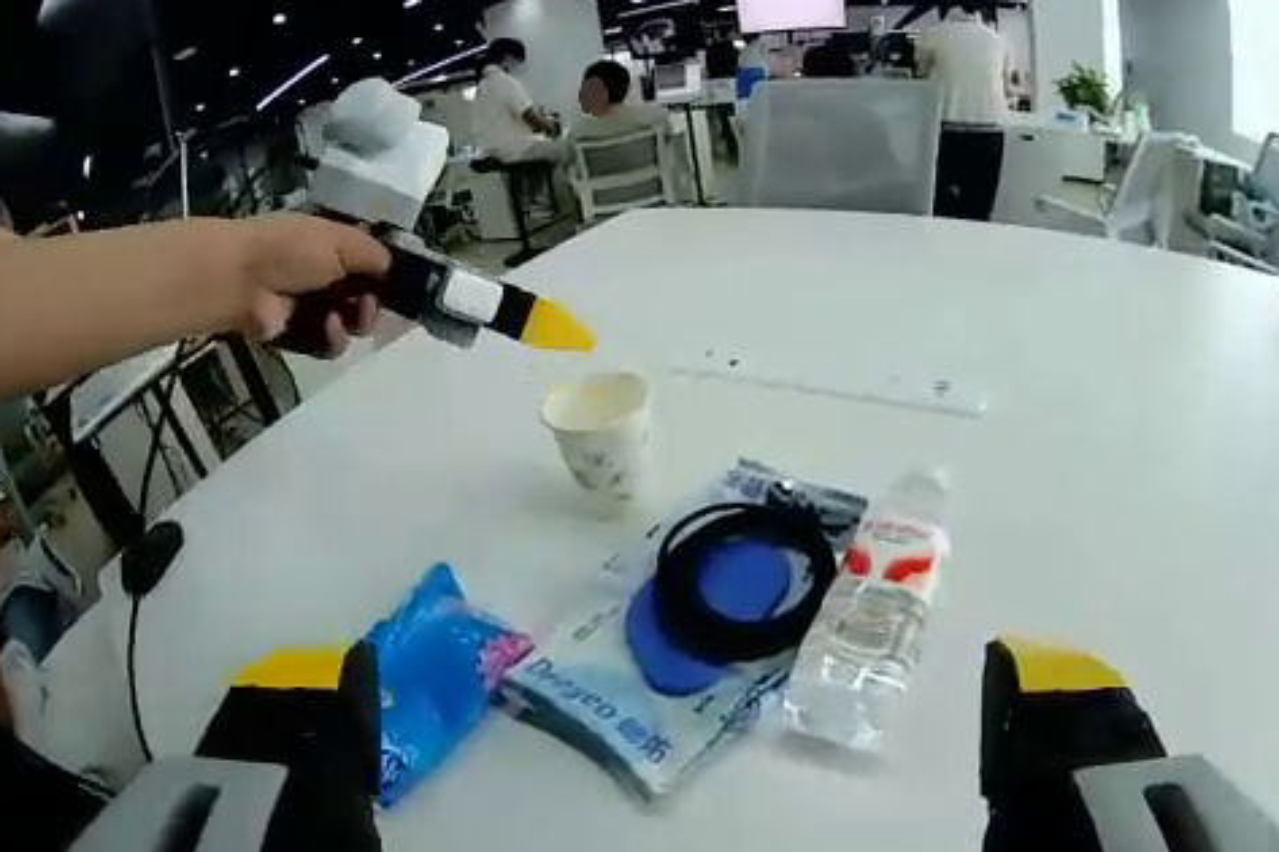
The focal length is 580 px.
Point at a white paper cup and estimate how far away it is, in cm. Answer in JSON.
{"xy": [593, 436], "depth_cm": 35.4}
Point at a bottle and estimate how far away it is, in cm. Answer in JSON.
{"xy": [855, 661], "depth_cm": 23.2}
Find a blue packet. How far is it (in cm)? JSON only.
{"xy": [447, 653], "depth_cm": 27.5}
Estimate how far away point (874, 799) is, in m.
0.205
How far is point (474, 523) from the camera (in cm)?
41.7
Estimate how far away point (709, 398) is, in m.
0.516
